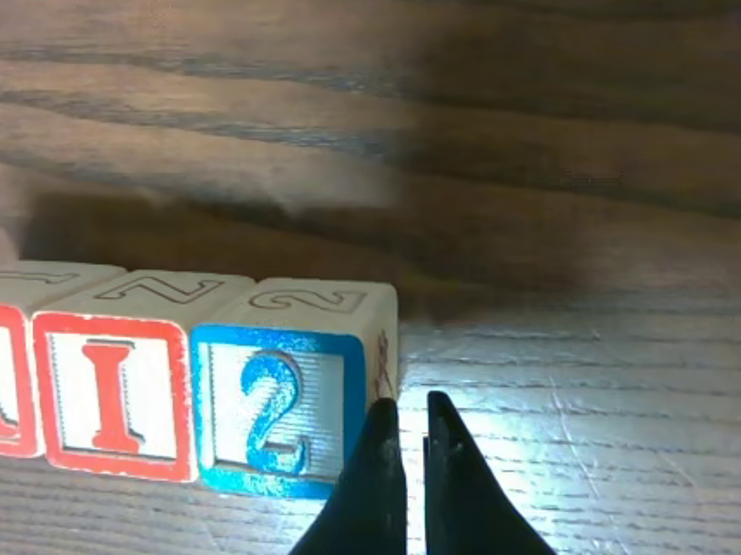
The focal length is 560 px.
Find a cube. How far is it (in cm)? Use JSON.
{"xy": [113, 331], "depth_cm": 9.3}
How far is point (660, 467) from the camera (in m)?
0.11
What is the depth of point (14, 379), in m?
0.10
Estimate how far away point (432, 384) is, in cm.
11.8
